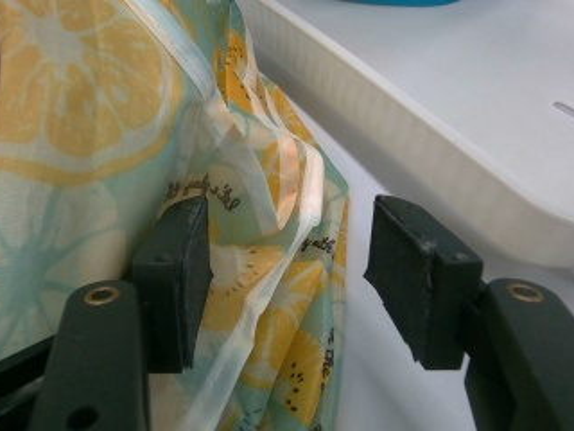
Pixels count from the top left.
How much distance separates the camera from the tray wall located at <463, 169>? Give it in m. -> 0.13
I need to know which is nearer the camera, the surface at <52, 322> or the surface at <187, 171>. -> surface at <52, 322>
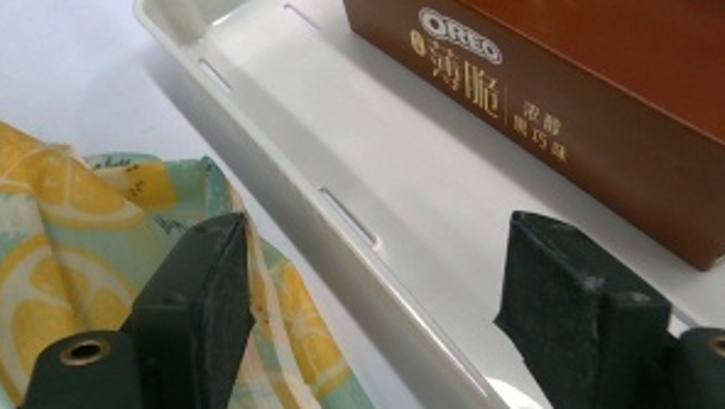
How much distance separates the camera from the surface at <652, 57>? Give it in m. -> 0.16
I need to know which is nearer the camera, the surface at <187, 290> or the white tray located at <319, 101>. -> surface at <187, 290>
